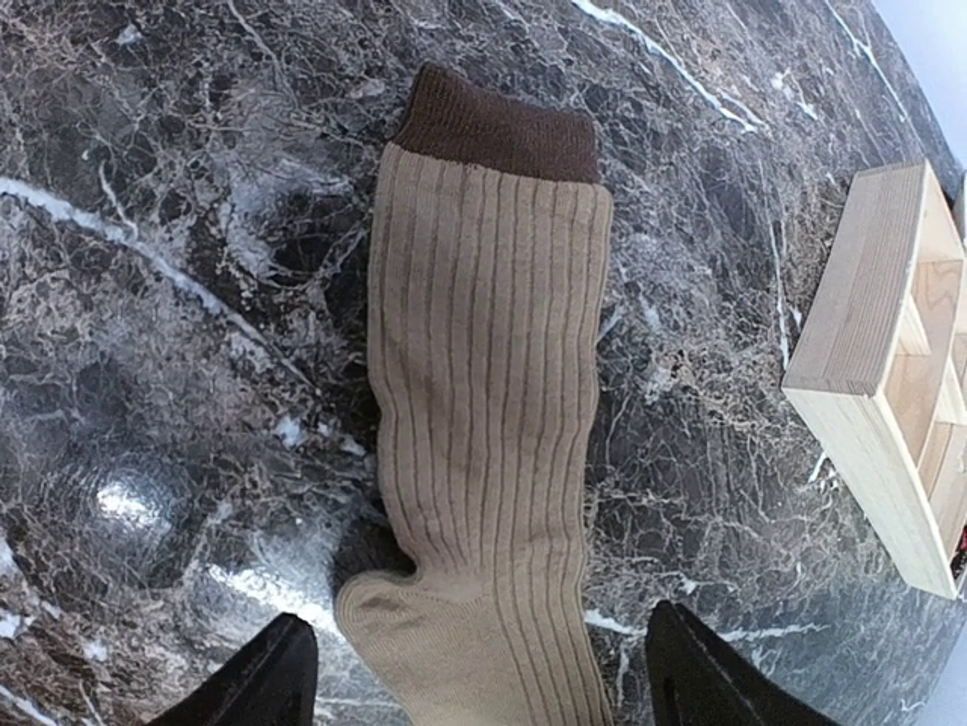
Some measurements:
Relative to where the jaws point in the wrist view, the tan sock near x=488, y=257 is 5.3 centimetres up.
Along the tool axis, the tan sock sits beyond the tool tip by 9.6 centimetres.
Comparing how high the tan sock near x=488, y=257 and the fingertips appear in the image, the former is higher.
